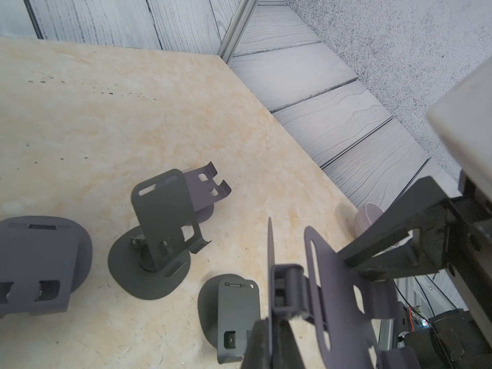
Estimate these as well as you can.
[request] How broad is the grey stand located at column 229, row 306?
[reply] Approx. 69 millimeters.
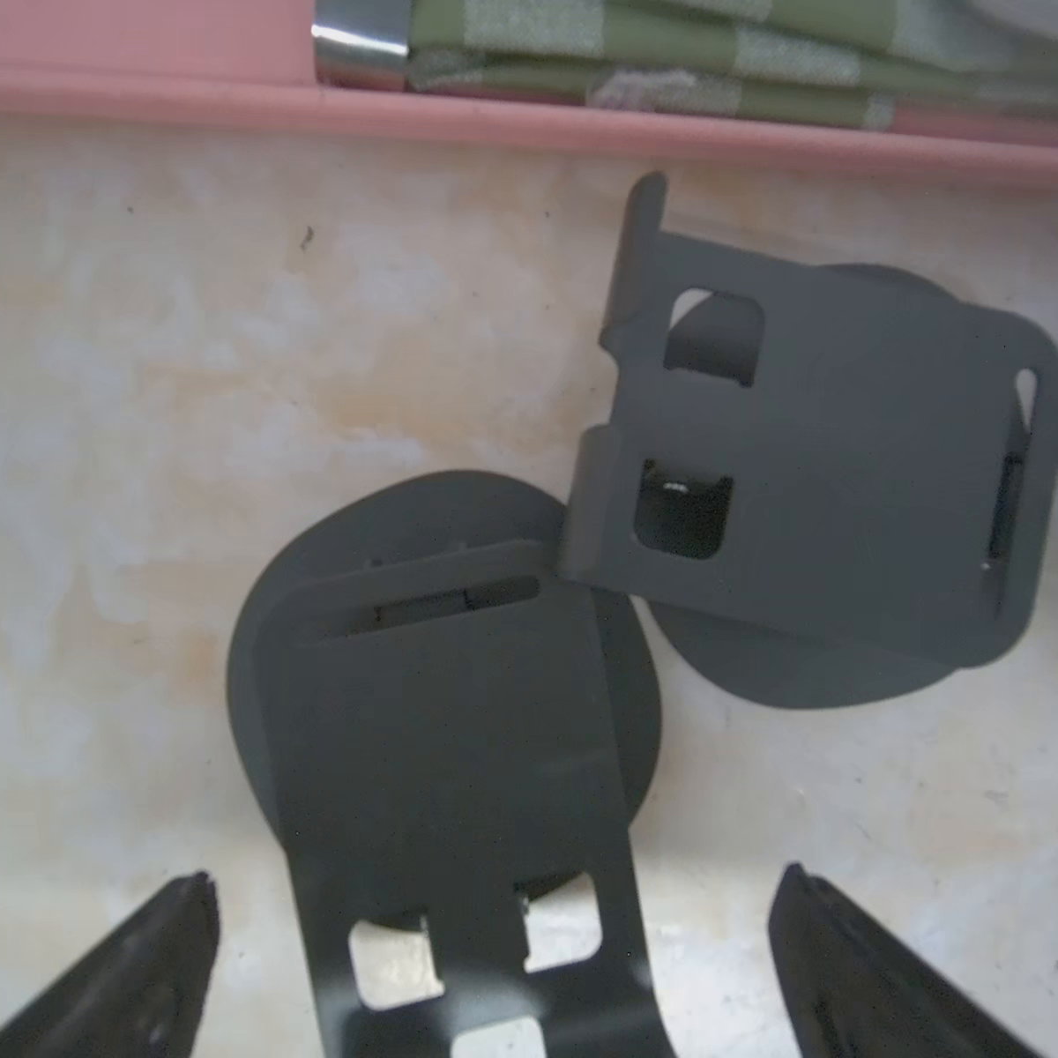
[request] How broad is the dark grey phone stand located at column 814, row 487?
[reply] Approx. 77 millimeters.
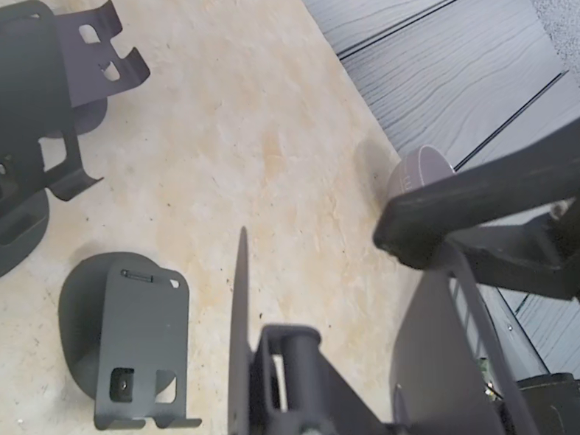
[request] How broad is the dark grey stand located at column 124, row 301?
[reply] Approx. 68 millimeters.
